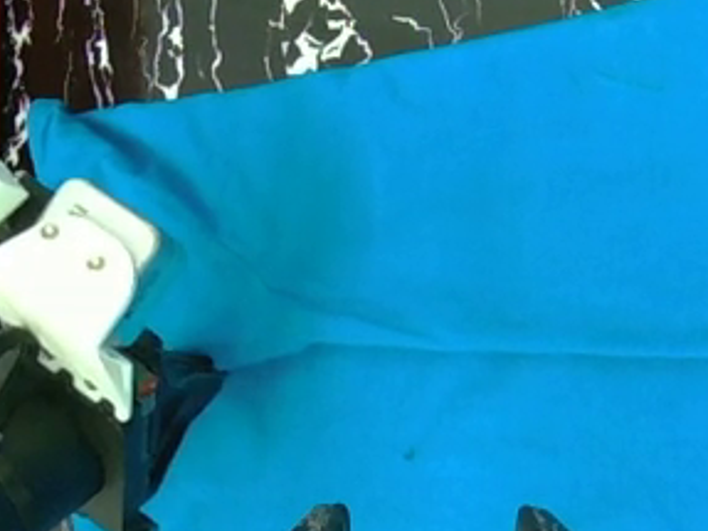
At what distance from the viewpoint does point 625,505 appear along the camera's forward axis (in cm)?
33.0

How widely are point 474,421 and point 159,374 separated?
0.400ft

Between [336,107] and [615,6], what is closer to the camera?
[615,6]

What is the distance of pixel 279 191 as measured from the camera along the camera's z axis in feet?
1.481

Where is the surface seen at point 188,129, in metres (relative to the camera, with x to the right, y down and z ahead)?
(-0.080, -0.065, 0.498)

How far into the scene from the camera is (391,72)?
411 millimetres

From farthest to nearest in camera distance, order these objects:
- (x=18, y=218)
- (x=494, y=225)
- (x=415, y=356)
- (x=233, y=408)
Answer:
(x=233, y=408)
(x=415, y=356)
(x=494, y=225)
(x=18, y=218)

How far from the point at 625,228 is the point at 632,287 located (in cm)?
2.1

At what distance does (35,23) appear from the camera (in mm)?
615

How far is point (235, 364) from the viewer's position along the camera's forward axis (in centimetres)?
47.1

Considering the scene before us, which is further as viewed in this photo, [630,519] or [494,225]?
[494,225]

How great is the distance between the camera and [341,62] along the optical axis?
43.9cm

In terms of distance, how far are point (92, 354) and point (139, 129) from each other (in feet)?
0.739

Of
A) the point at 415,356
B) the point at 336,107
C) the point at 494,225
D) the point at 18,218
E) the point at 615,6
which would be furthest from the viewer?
the point at 336,107

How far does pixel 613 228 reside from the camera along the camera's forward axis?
0.338 meters

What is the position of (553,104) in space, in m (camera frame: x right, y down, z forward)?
(0.073, -0.058, 0.357)

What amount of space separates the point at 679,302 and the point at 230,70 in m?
0.262

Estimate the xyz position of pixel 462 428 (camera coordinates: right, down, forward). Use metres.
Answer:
(0.043, 0.065, 0.381)

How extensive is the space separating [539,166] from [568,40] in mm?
45

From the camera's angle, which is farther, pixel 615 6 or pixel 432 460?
pixel 432 460

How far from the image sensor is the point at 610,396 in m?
0.336

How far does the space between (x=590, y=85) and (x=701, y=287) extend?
8.3cm

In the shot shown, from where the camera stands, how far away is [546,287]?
0.355 meters
